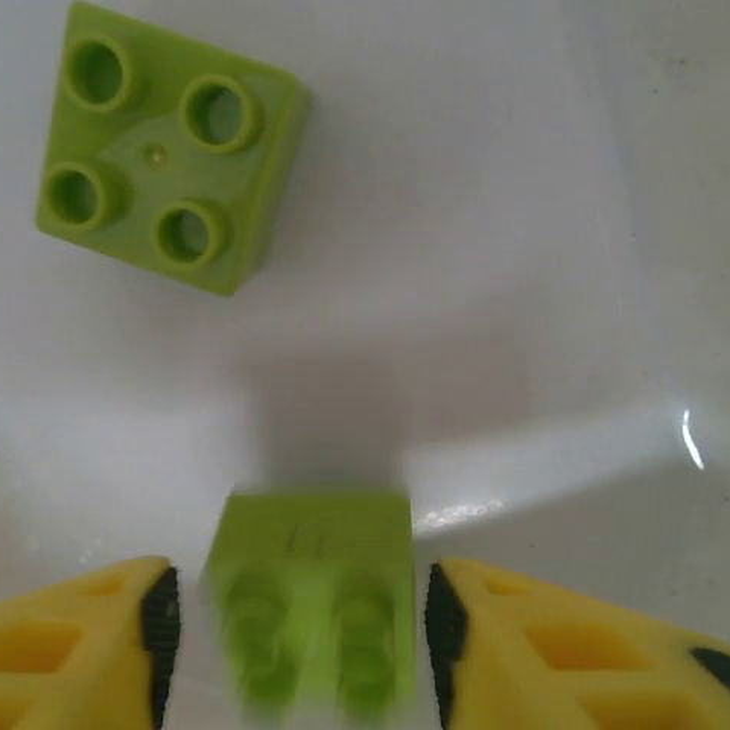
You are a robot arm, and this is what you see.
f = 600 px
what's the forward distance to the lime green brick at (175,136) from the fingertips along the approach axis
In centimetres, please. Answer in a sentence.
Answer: The along-axis distance from the fingertips to the lime green brick at (175,136) works out to 1.6 centimetres.
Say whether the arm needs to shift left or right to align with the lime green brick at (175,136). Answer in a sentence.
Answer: Relative to my fingers, the lime green brick at (175,136) is on my left.
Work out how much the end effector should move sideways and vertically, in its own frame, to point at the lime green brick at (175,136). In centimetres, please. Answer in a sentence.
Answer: Aligning the claw with the lime green brick at (175,136) in the gripper frame takes 1.7 centimetres to the left and 6.5 centimetres up.
